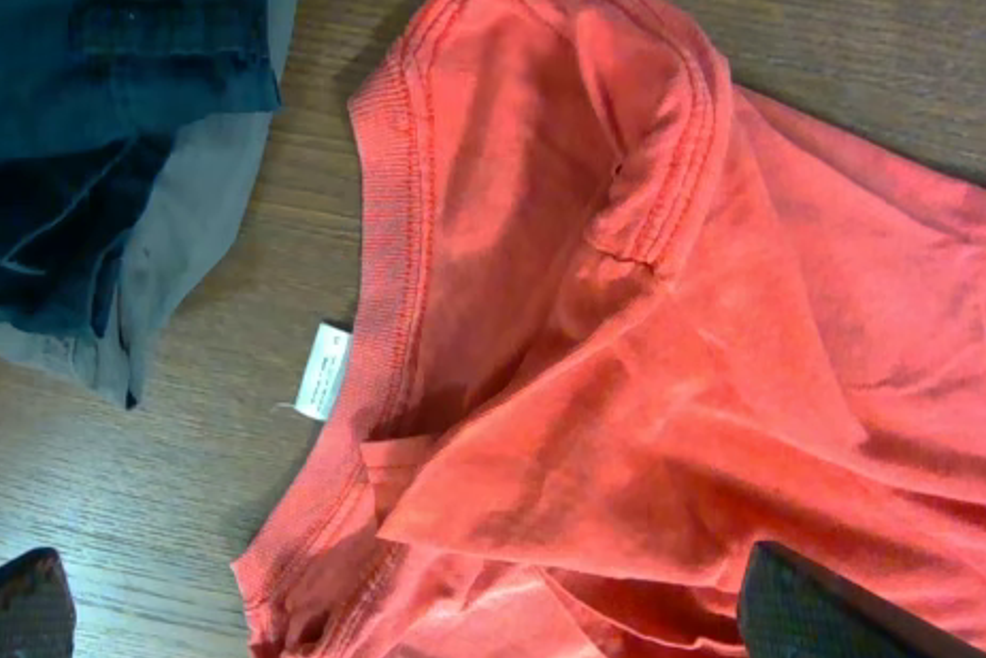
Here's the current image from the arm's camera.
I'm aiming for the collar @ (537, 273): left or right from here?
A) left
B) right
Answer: B
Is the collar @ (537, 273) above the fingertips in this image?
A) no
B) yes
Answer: B
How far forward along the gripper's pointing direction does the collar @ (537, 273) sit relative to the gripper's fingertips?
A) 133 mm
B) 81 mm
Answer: A
